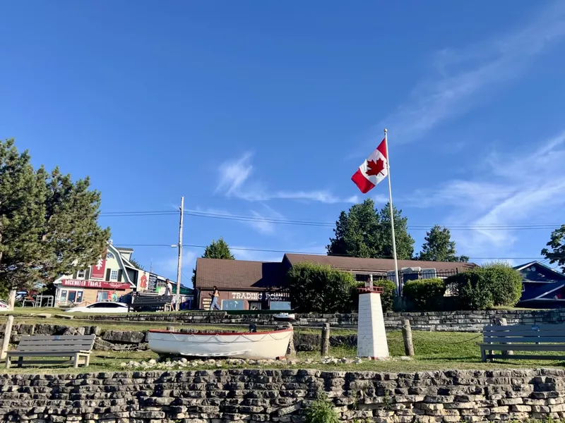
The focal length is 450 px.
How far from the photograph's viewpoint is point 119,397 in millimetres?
9141

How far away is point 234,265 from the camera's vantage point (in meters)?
38.0

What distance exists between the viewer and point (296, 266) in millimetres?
24734

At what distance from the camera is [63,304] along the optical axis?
39.8 m

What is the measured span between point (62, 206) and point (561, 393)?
22973 mm

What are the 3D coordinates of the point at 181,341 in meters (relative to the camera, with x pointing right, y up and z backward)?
(-2.84, -3.67, -12.80)

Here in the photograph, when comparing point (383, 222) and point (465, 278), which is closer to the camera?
point (465, 278)

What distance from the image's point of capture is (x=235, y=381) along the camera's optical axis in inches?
350

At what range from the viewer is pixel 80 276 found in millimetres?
43625

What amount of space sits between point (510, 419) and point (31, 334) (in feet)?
56.8

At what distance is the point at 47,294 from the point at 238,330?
1487 inches

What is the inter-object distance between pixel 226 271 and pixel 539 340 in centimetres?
2804

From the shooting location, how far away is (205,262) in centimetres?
3766

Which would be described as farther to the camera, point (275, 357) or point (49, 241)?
point (49, 241)

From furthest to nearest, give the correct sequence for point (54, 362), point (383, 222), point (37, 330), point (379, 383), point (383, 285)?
point (383, 222) → point (383, 285) → point (37, 330) → point (54, 362) → point (379, 383)

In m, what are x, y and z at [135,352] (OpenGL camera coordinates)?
(-5.28, -5.08, -16.28)

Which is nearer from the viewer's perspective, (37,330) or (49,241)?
(37,330)

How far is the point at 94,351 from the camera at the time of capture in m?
16.5

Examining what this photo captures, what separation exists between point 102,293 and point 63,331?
26866 millimetres

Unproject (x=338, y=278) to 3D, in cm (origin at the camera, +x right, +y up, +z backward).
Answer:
(287, -341, -2320)

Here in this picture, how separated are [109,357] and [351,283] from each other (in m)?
12.5

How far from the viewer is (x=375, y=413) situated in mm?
8172

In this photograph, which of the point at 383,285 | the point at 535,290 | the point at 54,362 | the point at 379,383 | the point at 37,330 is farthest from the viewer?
the point at 535,290
